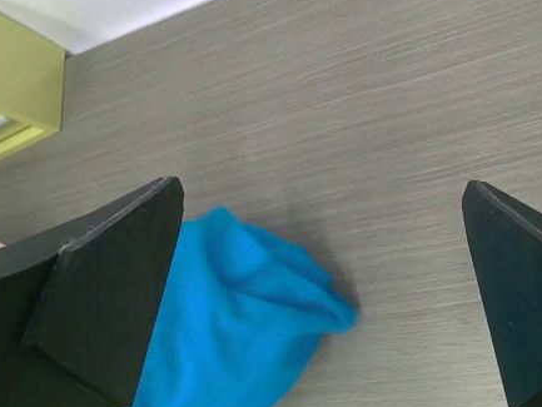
[request] How far is the blue cloth at pixel (249,306) beyond where the jaws currently end, along the gripper axis in mm?
[reply] Roughly 47 mm
[request] Need the left-right offset of the blue cloth at pixel (249,306) wrt the fingertips. Give it in mm.
[reply] 54 mm to the left
